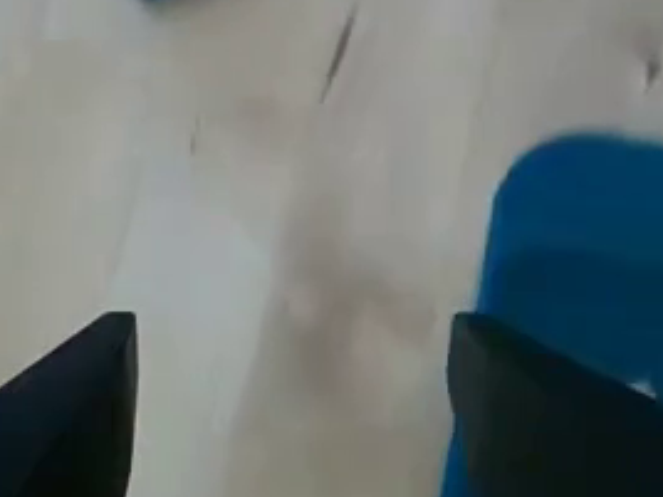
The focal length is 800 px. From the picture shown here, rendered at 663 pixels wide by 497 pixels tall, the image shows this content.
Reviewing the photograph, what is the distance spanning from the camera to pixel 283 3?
252 mm

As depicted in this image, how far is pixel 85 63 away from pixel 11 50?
2.7cm

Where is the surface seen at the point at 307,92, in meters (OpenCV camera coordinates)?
(-0.008, -0.048, 0.247)

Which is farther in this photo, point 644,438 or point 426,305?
point 426,305

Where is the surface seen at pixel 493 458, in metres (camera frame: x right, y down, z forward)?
(0.017, 0.023, 0.095)

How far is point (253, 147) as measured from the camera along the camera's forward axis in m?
0.245

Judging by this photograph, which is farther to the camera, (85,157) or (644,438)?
(85,157)

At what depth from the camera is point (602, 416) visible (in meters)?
0.079

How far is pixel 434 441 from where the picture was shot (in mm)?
230

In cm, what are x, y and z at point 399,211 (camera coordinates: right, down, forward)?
(1.9, -1.1, 24.0)

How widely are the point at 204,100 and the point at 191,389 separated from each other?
0.089 metres

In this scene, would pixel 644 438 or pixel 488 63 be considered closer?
pixel 644 438

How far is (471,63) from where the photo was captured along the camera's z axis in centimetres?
24.7

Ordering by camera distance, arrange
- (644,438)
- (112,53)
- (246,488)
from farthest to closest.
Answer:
(112,53), (246,488), (644,438)

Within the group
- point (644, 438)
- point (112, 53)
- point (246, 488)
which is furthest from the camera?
point (112, 53)

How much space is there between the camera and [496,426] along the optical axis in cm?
9.3

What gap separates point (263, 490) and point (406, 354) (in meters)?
0.056

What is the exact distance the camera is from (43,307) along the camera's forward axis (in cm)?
23.9

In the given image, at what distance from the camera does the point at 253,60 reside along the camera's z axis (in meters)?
0.249

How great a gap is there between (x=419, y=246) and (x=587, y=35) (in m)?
0.080

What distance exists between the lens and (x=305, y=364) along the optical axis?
23.4 cm

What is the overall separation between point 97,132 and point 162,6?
0.153 feet

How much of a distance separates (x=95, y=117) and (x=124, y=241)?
42 mm
